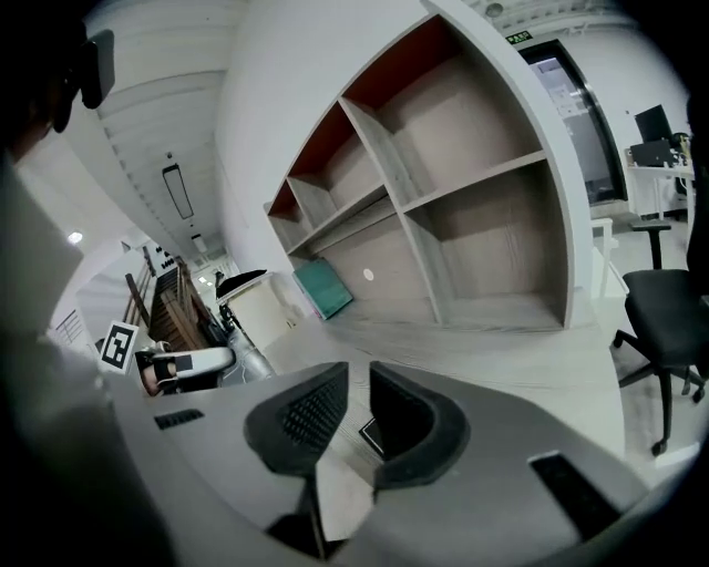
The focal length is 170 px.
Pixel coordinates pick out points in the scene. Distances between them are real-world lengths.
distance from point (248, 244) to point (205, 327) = 2218 mm.
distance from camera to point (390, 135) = 320 mm.
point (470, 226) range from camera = 323 mm.
